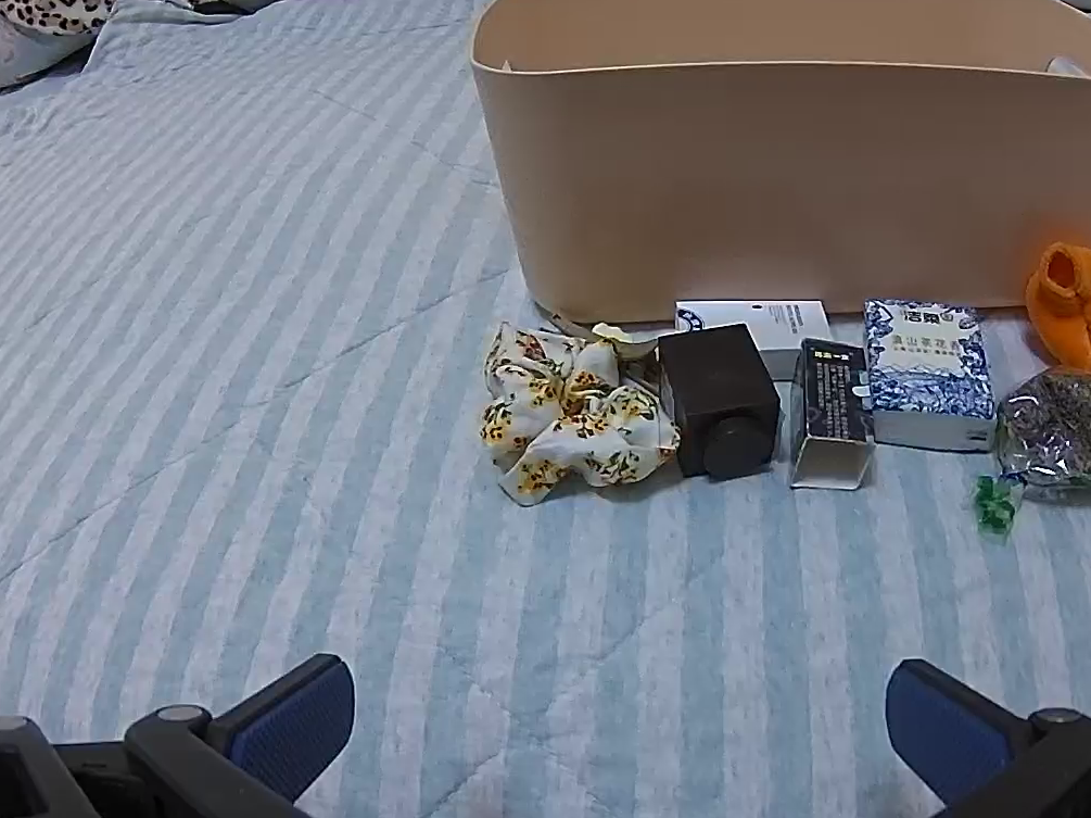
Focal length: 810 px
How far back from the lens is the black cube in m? 0.26
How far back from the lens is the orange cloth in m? 0.29
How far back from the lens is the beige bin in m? 0.27
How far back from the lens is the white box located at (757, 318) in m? 0.30
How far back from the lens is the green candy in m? 0.25
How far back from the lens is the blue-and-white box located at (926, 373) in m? 0.27
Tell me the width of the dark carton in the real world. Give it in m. 0.02
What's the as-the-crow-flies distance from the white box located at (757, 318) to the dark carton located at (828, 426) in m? 0.07
